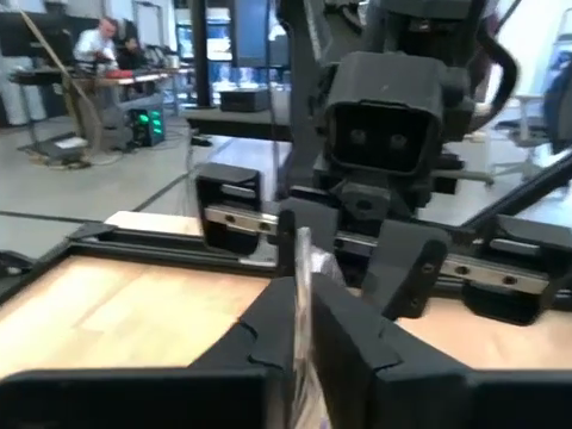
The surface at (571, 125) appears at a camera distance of 271.5 cm.
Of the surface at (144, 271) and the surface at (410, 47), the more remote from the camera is the surface at (144, 271).
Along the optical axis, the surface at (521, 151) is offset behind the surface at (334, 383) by 343.2 cm.
